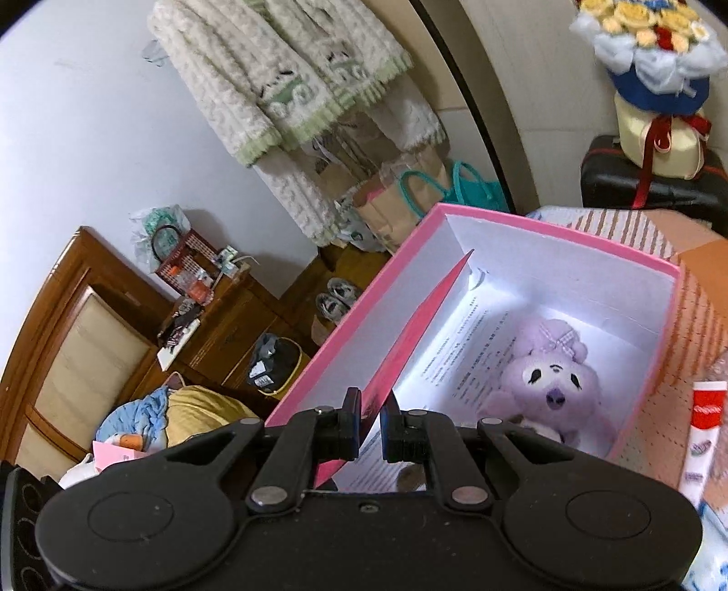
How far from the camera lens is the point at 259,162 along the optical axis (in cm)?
77.8

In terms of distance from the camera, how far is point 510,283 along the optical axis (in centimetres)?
30.4

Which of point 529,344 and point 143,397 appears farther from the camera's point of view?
point 143,397

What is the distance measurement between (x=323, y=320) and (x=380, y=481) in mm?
1213

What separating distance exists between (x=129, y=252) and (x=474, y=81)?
1.396 metres

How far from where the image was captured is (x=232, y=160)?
123.6 cm

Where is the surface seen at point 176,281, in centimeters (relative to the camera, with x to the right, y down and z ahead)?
(-65.4, -13.6, 101.9)

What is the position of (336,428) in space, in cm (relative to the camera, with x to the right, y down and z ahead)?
(-1.0, 3.2, 9.9)

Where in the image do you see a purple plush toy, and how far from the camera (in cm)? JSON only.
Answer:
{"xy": [546, 378], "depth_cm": 21.3}

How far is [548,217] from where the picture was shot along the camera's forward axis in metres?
0.380

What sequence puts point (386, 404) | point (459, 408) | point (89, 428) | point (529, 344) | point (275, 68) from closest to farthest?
point (386, 404), point (529, 344), point (459, 408), point (275, 68), point (89, 428)

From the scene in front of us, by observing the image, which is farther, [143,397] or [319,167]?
[319,167]

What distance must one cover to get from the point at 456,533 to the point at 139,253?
4.589 ft

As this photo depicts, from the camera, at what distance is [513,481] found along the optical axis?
0.061m

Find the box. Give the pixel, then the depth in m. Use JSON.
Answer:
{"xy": [546, 232], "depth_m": 0.208}

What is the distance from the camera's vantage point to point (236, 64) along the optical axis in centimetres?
57.8

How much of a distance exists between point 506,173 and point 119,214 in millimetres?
1450

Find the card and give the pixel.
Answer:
(423, 328)

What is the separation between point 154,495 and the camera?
1.91 inches

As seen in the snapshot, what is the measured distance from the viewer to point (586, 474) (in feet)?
0.180
